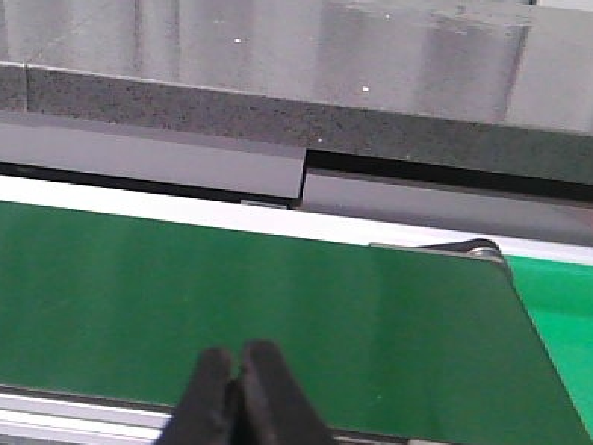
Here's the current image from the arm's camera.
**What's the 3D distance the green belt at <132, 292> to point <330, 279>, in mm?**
I get 101 mm.

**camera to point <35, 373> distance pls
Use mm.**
Approximately 285 mm.

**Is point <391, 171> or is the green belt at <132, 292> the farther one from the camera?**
Probably point <391, 171>.

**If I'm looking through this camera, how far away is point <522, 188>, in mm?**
I'd estimate 620 mm.

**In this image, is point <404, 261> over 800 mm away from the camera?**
nope

